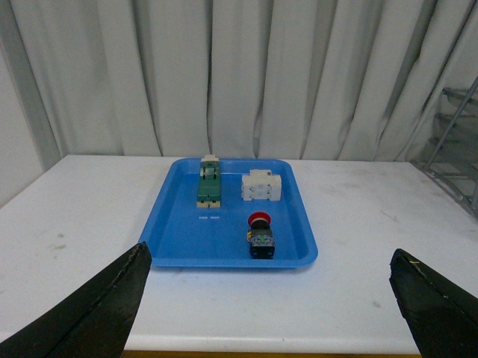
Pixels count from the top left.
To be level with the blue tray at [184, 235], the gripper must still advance 309 millimetres.
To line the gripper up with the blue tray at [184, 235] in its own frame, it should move 98 millimetres left and 253 millimetres down.
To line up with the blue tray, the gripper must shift left.
